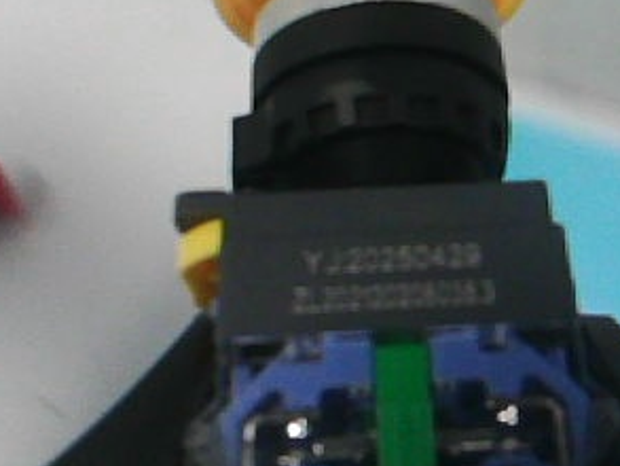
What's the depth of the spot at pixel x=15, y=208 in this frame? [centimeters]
48.7cm
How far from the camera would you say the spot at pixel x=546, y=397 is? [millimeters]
92mm
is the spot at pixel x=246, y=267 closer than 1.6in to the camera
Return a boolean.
False
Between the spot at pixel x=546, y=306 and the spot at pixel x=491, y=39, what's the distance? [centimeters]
4.2cm
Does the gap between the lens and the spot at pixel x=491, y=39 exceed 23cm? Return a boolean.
False
